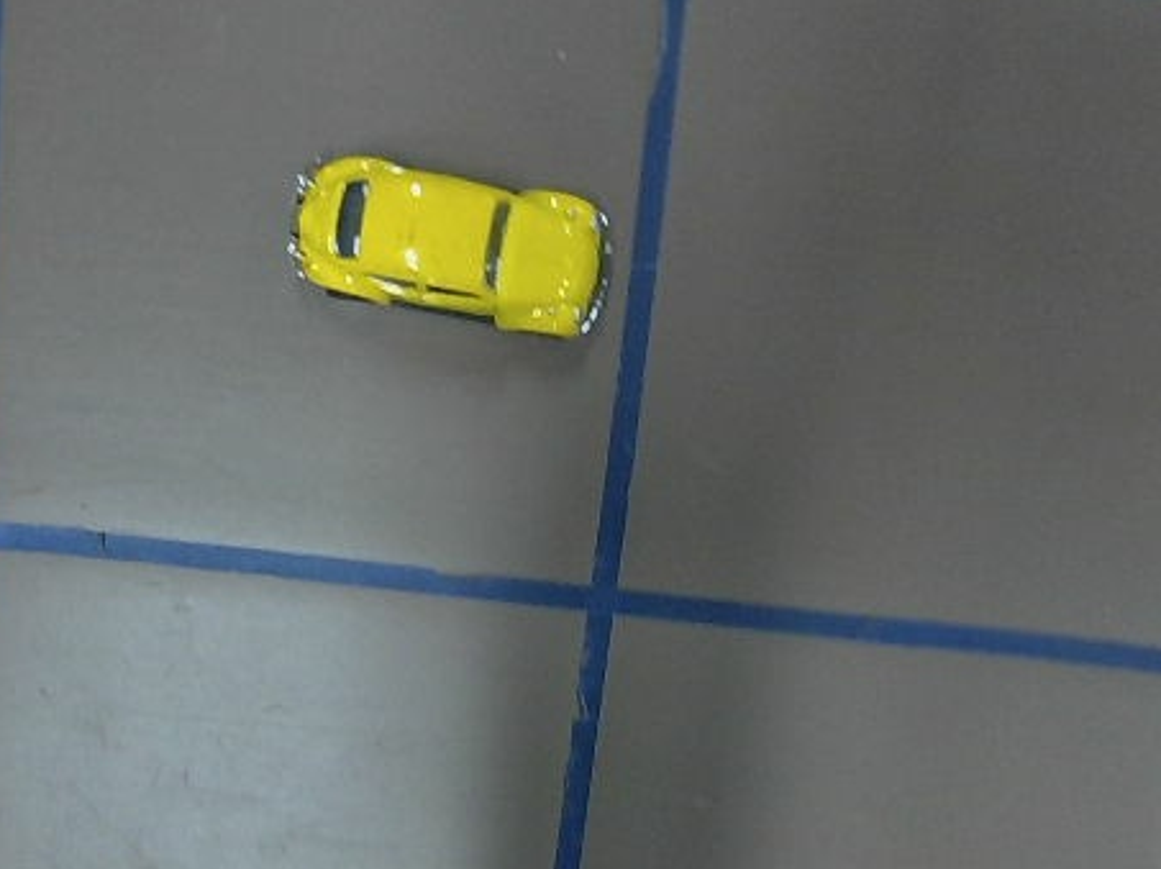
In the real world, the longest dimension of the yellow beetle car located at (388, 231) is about 0.108 m.
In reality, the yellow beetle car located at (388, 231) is 0.044 m wide.
